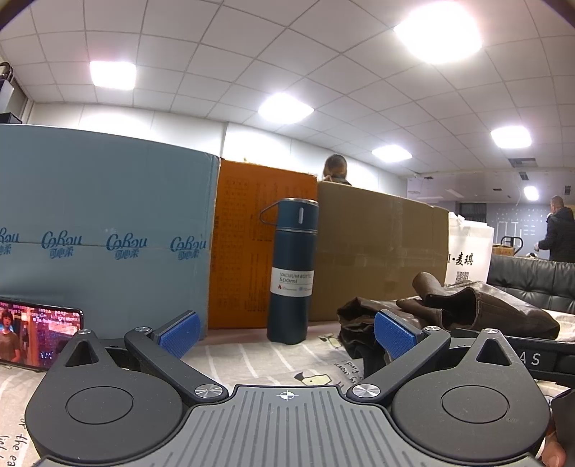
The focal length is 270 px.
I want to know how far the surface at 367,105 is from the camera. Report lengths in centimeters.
Depth: 295.6 centimetres.
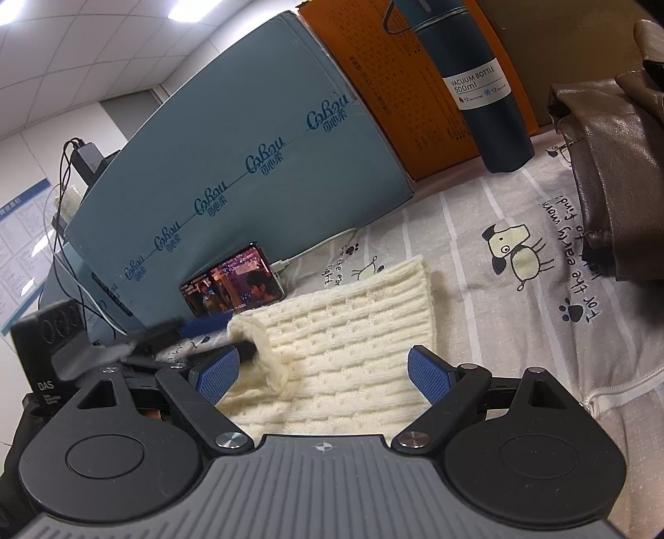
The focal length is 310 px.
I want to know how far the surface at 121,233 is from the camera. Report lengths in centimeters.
Depth: 37.6 centimetres.
